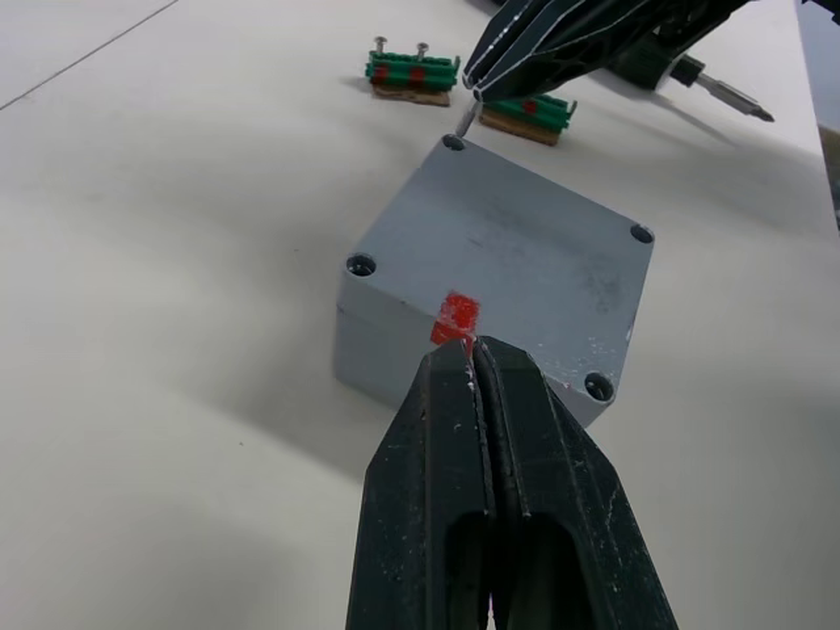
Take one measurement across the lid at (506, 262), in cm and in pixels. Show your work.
True size ≈ 7.7 cm
Endpoints: (379, 219), (637, 306)
Size in the image = √((637 − 379)² + (306 − 219)²) = 272 px
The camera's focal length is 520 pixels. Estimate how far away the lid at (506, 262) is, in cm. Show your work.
Distance from the camera = focal length × true size / size in the image = 520 × 7.7 / 272 = 14.7 cm
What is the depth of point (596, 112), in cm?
30.6
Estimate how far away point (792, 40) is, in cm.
42.0
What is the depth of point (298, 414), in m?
0.164
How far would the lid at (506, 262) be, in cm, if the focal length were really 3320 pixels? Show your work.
Distance from the camera = focal length × true size / size in the image = 3320 × 7.7 / 272 = 94.0 cm
